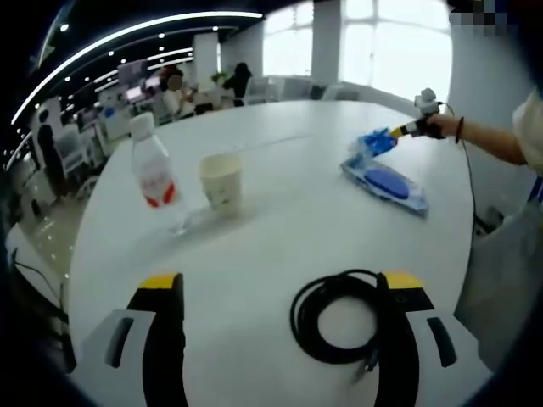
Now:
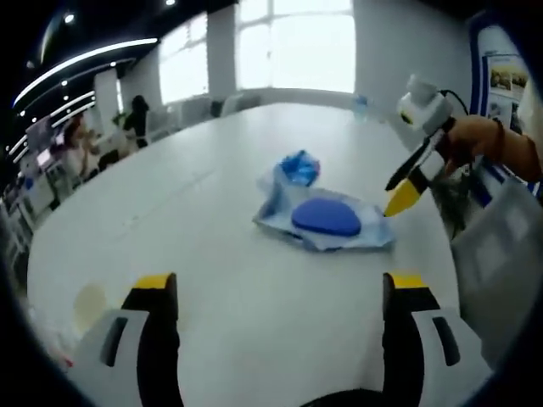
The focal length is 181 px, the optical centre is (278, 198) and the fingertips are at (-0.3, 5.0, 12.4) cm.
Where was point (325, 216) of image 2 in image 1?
[386, 181]
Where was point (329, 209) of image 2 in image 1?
[390, 179]
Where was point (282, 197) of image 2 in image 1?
[361, 161]
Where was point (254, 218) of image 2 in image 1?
[341, 164]
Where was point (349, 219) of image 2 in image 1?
[402, 188]
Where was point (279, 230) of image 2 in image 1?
[355, 176]
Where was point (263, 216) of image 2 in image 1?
[346, 165]
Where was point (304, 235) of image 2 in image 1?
[369, 184]
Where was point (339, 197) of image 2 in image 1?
[401, 177]
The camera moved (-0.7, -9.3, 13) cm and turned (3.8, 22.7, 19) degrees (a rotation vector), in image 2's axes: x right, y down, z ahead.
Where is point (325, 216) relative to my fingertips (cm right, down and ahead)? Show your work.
Match in image 1: (386, 181)
Lens distortion: too large to triangulate
Depth by eye ≈ 27.4 cm
Right of the camera ≈ 7.3 cm
Down from the camera ≈ 2.8 cm
From the fingertips = (right, down, depth) - fingertips = (7.3, 2.8, 27.4) - (-0.3, 5.0, 12.4) = (7.6, -2.2, 15.0) cm
Between the fingers? no
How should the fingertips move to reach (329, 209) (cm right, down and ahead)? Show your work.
Match in image 1: (390, 179)
Lens distortion: too large to triangulate
Depth by eye ≈ 28.7 cm
Right of the camera ≈ 8.3 cm
Down from the camera ≈ 1.7 cm
From the fingertips = (right, down, depth) - fingertips = (8.3, 1.7, 28.7) - (-0.3, 5.0, 12.4) = (8.6, -3.3, 16.3) cm
Between the fingers? no
